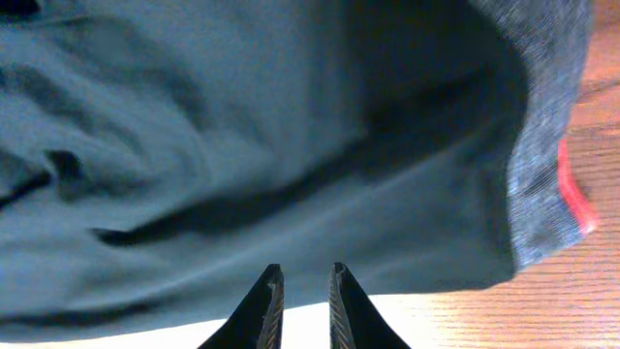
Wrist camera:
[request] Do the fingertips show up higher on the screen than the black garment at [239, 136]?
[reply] No.
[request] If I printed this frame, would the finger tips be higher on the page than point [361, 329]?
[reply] Yes.
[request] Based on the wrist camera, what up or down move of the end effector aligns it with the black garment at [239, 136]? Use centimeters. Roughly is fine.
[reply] Up: 2 cm.
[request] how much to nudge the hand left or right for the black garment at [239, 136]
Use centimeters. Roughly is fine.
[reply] Left: 4 cm.
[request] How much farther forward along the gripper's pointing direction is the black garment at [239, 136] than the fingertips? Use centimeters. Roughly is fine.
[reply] 9 cm.
